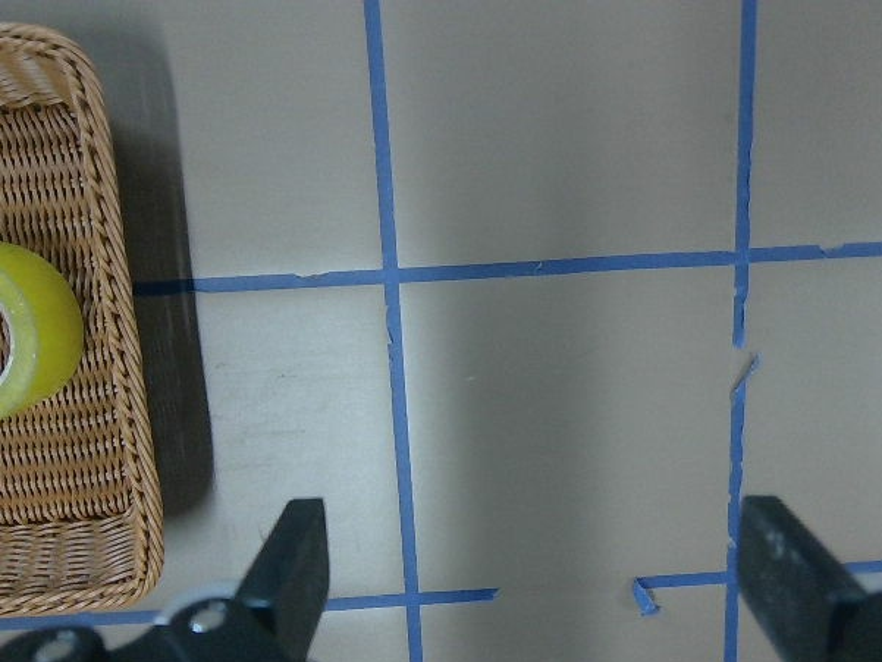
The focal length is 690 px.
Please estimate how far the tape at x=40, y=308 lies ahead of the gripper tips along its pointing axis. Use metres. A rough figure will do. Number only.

0.25

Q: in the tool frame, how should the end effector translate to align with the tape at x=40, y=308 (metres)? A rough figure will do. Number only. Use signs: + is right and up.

-0.28, 0.01

